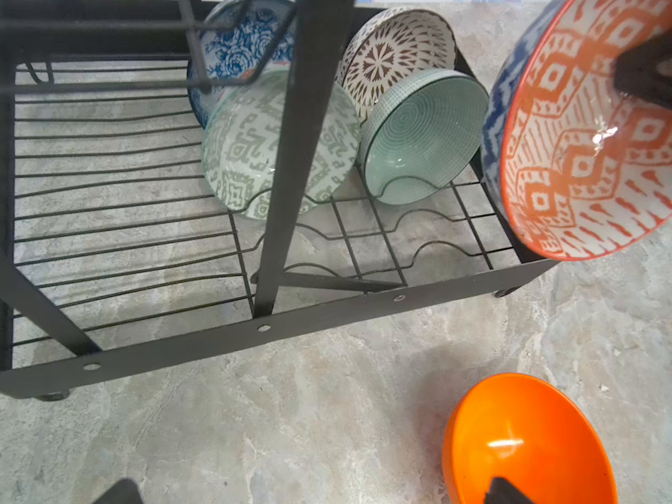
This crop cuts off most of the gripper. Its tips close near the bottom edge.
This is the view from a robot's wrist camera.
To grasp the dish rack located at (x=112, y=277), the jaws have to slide left.
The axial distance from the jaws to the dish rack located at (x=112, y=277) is 18.8 centimeters.
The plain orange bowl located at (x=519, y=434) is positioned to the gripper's right.
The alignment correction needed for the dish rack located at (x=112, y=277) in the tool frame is 15.0 centimeters to the left and 2.4 centimeters down.
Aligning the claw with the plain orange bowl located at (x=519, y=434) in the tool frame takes 15.0 centimeters to the right and 11.0 centimeters down.
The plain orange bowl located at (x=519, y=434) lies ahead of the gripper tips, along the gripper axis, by 12.0 centimeters.
